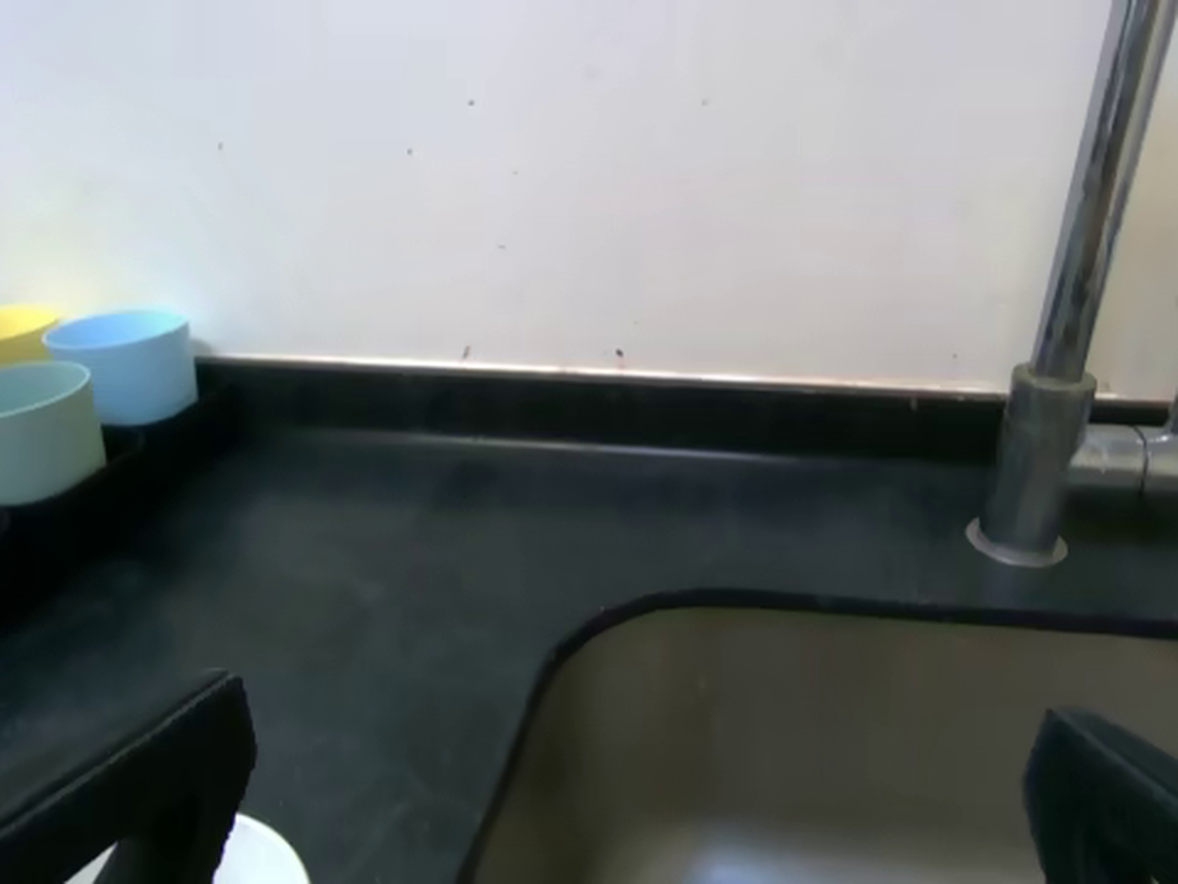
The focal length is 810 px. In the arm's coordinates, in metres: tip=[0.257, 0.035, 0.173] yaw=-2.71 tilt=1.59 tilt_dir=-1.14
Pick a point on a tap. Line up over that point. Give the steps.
Tap: pixel (1085, 271)
Where the gripper would land: below the image
Error right in the image ≈ 0.194 m
Error up in the image ≈ 0.285 m
Image right, in the arm's axes = (cos(yaw), sin(yaw)) = (cos(-2.71), sin(-2.71)) = (-0.908, -0.418)
Image up, in the arm's axes = (-sin(yaw), cos(yaw)) = (0.418, -0.908)
Move = error right * image right + error up * image up = 0.194 * (-0.908, -0.418) + 0.285 * (0.418, -0.908) = (-0.057, -0.340) m
New position = tip + move = (0.257, 0.035) + (-0.057, -0.340) = (0.200, -0.305) m
Length of the move = sqrt((-0.057)^2 + (-0.340)^2) = 0.345 m
Lined up already (within 0.02 m)? 0.345 >= 0.02, so no
